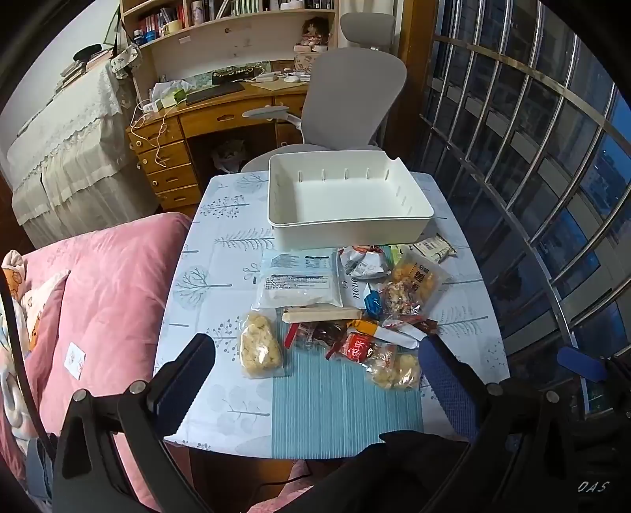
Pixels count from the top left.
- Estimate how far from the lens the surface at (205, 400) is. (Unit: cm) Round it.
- 32 centimeters.
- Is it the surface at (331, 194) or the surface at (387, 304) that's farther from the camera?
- The surface at (331, 194).
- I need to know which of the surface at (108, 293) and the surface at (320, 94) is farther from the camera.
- The surface at (320, 94).
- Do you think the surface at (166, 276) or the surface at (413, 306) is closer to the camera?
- The surface at (413, 306).
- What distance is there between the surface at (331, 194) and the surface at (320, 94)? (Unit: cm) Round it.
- 63 centimeters.
